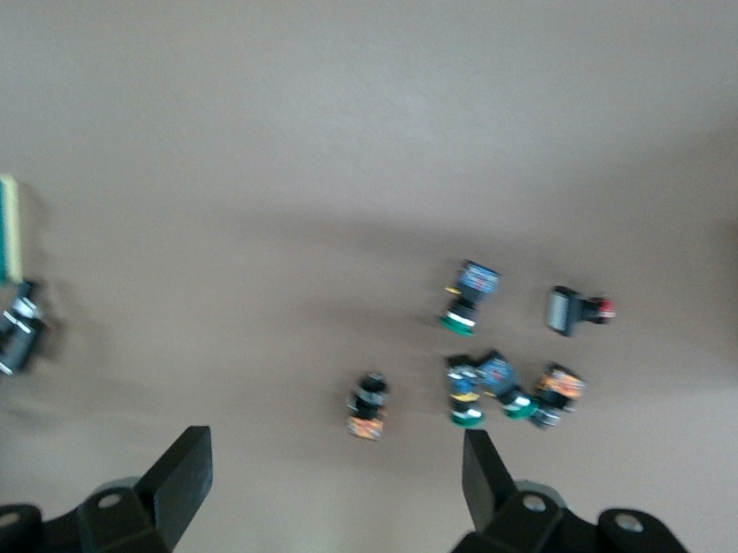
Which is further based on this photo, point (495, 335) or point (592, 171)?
point (495, 335)

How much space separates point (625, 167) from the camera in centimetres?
46.9

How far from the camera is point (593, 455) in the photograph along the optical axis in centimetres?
55.3

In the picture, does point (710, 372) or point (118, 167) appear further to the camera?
point (710, 372)

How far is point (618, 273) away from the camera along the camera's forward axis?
0.496 meters

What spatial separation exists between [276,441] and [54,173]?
0.406 meters

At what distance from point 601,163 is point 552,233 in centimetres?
8.7

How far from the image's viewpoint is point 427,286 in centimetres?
50.8

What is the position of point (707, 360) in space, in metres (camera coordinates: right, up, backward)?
(0.393, -0.096, -0.517)

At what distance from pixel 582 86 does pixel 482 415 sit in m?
0.373

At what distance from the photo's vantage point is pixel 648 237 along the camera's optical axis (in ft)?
1.592

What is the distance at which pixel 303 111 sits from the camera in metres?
0.467

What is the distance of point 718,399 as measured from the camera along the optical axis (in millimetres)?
529

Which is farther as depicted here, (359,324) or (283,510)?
(283,510)

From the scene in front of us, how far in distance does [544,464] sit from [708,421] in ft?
0.661

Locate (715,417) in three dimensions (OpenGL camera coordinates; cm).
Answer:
(41.6, -16.9, -53.5)

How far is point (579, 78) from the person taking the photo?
0.450 meters

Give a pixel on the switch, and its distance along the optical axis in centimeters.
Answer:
[10, 229], 50.2 centimeters
